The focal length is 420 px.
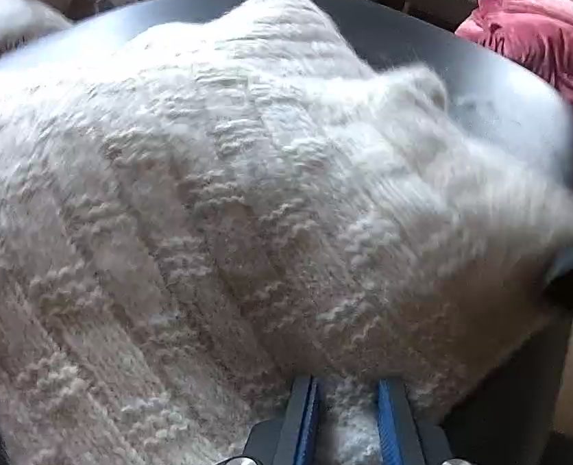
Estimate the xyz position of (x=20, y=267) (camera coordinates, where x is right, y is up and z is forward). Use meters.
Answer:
(-0.082, -0.008, 0.111)

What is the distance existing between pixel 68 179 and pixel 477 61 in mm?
503

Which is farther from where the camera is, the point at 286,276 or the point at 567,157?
the point at 567,157

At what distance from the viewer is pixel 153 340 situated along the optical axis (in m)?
0.113

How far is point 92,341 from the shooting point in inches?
4.31

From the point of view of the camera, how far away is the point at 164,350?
4.46 inches

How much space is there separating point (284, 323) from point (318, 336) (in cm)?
1.1

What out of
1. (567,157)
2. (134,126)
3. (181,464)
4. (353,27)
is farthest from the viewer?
(353,27)

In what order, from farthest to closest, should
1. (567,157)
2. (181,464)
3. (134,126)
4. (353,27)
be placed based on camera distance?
(353,27) → (567,157) → (134,126) → (181,464)

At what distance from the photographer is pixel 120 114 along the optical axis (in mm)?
131

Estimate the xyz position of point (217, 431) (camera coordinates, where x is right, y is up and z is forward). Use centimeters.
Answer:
(-2.0, -5.4, 10.6)

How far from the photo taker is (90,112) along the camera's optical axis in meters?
0.130

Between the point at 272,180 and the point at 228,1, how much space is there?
0.474 m

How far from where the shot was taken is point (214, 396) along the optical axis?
111mm

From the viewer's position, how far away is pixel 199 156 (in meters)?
0.128

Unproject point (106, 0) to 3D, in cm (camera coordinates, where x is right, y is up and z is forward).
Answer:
(-33.4, 41.9, 62.8)

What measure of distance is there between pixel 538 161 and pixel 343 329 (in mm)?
302

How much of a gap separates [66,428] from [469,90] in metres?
0.435

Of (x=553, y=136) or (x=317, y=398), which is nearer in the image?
(x=317, y=398)

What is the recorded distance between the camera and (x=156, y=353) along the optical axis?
0.368 ft

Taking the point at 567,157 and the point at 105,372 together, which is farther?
the point at 567,157

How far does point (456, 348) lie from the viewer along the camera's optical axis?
0.122 m

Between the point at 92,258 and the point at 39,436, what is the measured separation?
0.181 ft
